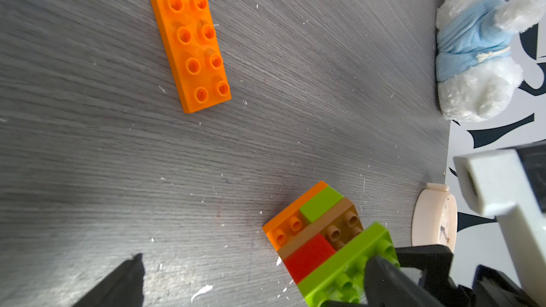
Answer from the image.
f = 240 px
Q: Would a small move of the gripper to the camera's right take it farther from the lime green square brick near (334, 282)?
A: no
Q: If the picture were mirrored vertically, on which side of the orange oblong brick near (181, 8) would the lime green square brick near (334, 282) show up, right or left?
A: right
